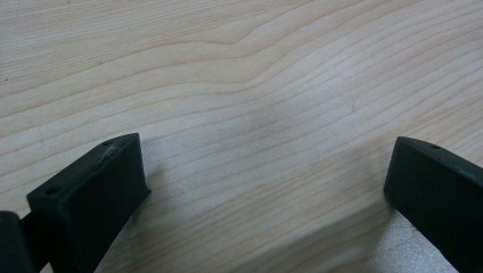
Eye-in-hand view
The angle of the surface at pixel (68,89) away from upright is 90°.
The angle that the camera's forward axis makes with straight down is 24°.
